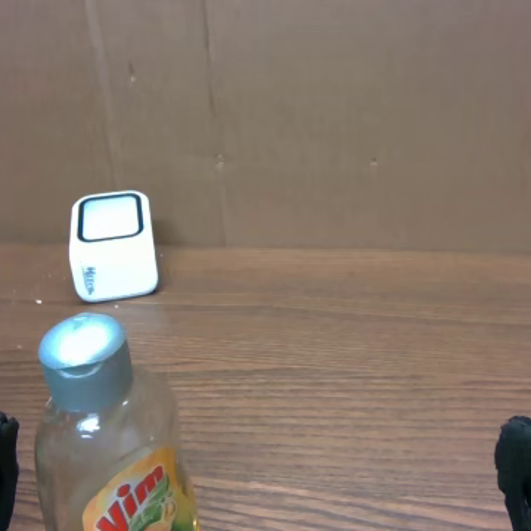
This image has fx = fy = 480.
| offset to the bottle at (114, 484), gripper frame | 5.8 cm left; 7.8 cm down; 5.6 cm forward |
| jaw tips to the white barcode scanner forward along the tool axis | 39.1 cm |
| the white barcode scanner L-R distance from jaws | 16.7 cm left |
